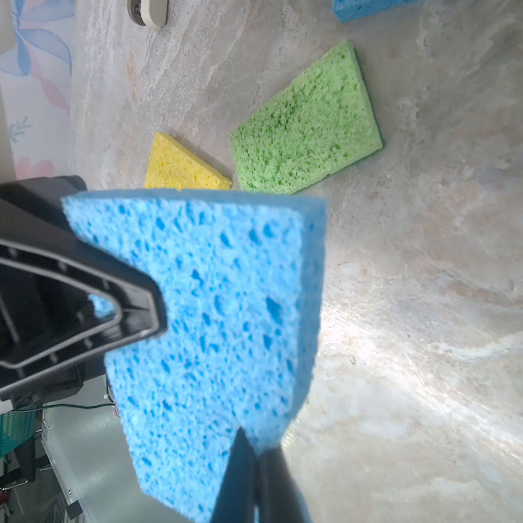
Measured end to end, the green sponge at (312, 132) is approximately 11.5 cm.
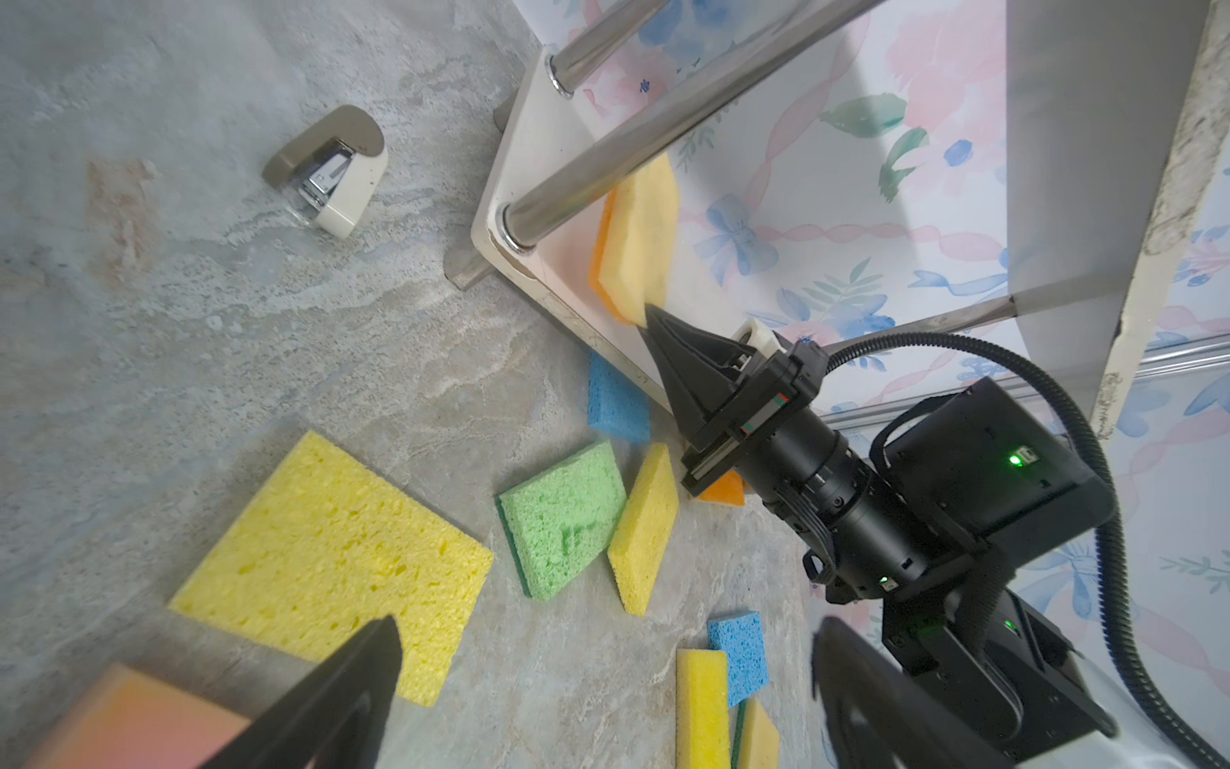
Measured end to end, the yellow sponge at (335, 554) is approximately 11.8 cm.
